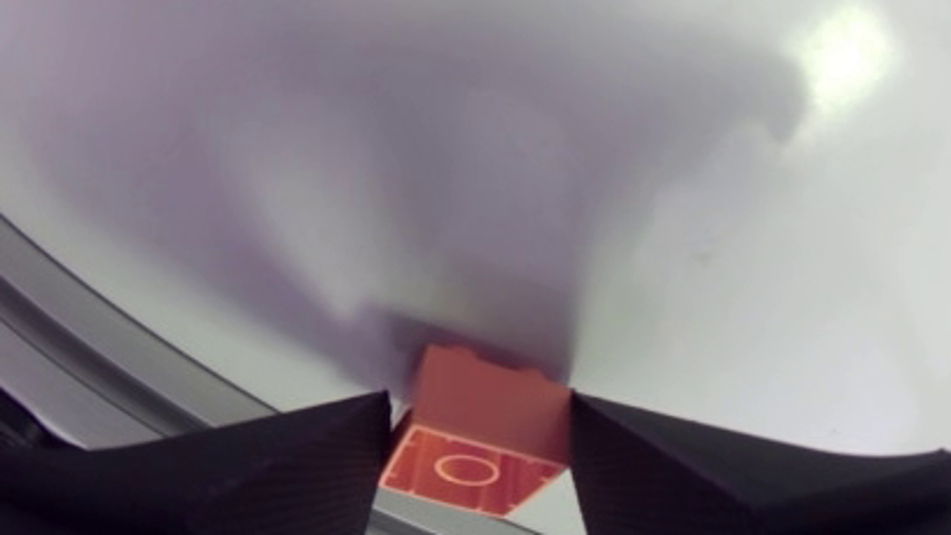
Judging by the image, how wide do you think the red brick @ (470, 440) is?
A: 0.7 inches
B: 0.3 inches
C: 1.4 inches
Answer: C: 1.4 inches
